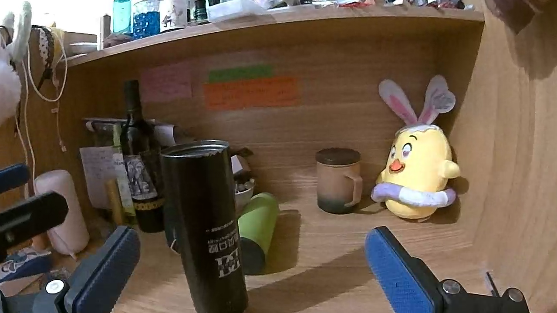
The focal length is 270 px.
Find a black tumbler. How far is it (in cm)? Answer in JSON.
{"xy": [197, 170], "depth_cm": 21.5}
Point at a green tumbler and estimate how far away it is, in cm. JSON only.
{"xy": [257, 221], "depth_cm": 40.1}
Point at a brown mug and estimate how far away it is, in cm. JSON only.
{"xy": [339, 182], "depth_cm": 48.8}
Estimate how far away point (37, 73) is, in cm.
38.5
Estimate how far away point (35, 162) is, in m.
0.397
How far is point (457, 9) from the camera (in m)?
0.254
